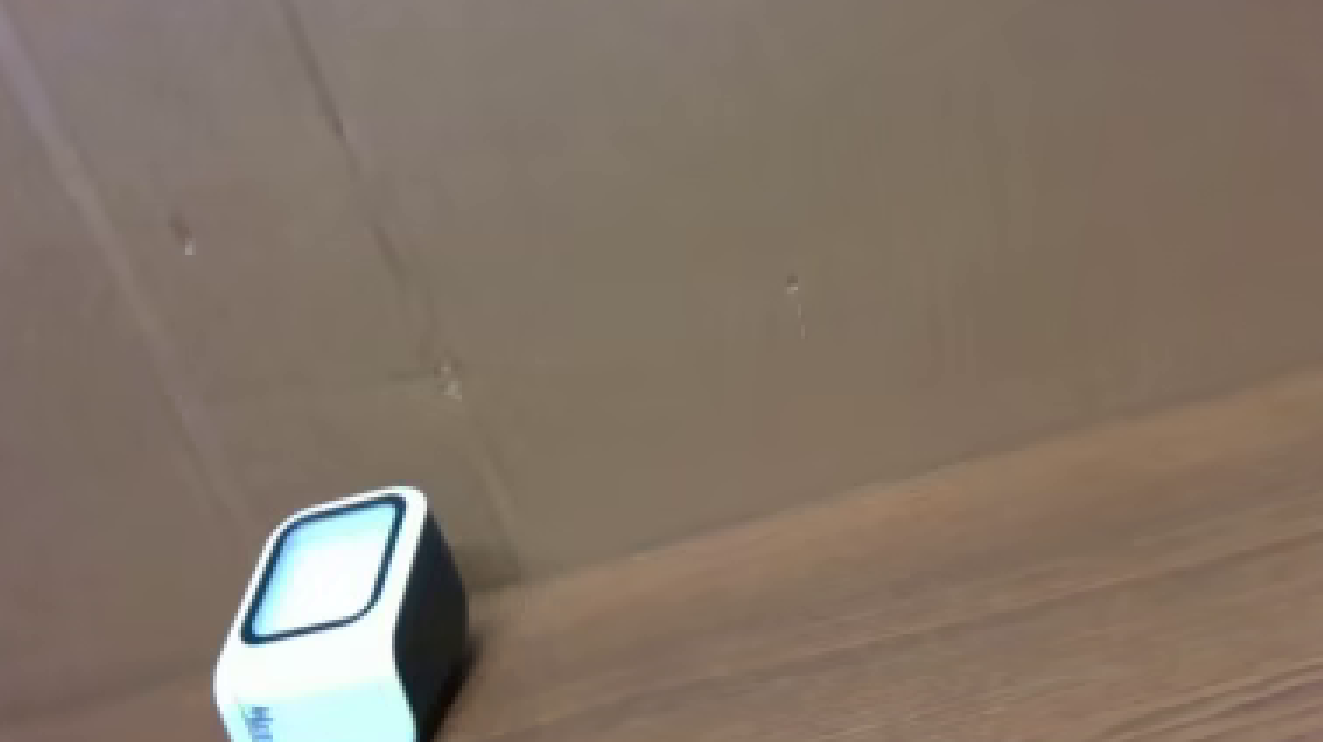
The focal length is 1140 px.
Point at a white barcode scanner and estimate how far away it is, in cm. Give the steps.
Position in the image: (344, 649)
Edge pixels: (219, 661), (466, 612)
Apparent size = √((466 − 219)² + (661 − 612)²) = 252 px
True size ≈ 11.3 cm
Distance from the camera = focal length × true size ÷ apparent size = 1140 × 11.3 ÷ 252 = 51.1 cm
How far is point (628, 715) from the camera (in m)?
0.493
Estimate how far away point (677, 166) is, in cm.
57.1
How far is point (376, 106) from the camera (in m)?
0.556
